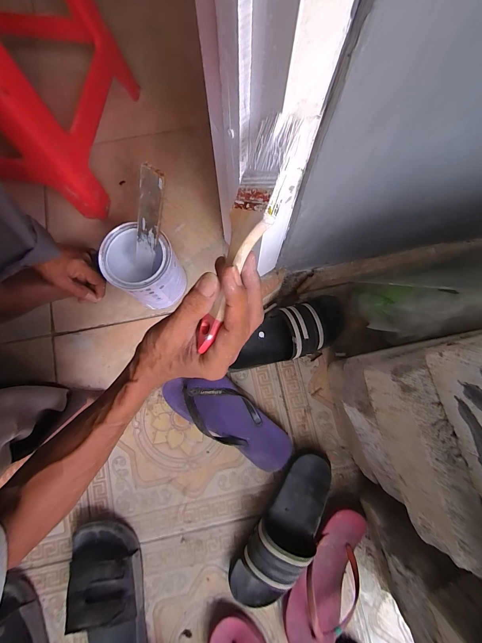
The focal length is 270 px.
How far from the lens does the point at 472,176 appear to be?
0.352m

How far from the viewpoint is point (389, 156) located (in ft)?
0.926

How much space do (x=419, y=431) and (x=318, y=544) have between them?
0.366 m

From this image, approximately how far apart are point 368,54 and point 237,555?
654mm

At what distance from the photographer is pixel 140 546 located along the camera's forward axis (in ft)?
1.620

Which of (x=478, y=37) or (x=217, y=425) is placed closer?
(x=478, y=37)

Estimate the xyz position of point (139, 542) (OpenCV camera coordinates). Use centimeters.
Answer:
(-18.3, 39.7, 49.3)

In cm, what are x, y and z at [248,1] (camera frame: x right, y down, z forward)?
(0.4, -17.1, 14.7)

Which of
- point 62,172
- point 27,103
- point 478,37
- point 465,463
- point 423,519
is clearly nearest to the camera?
point 478,37

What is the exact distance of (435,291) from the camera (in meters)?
0.406

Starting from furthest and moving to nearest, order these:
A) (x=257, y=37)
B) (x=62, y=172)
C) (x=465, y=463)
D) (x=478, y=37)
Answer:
1. (x=62, y=172)
2. (x=465, y=463)
3. (x=478, y=37)
4. (x=257, y=37)

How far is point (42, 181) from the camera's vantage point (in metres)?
0.463

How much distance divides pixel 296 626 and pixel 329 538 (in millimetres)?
148

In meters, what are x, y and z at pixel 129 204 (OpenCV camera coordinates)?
(-0.226, -0.236, 0.555)

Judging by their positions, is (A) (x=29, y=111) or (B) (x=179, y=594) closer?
(A) (x=29, y=111)

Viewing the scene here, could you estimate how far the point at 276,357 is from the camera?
1.751 ft

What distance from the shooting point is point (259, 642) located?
47.7 cm

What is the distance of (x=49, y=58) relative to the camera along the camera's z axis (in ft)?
2.061

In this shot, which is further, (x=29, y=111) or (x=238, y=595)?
(x=238, y=595)

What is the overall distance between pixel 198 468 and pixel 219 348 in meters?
0.401

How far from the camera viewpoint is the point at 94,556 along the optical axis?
451 millimetres

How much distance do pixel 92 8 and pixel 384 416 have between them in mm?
760

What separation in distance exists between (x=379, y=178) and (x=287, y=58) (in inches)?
8.29
